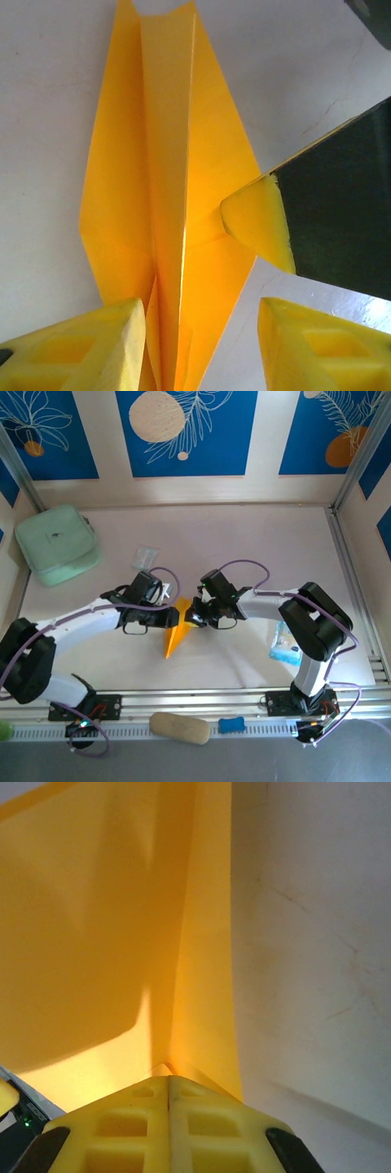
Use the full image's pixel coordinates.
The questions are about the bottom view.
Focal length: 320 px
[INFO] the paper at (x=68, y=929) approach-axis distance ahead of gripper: 1.2 cm
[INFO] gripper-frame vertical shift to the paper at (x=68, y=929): 4.6 cm up
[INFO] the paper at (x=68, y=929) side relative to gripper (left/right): left
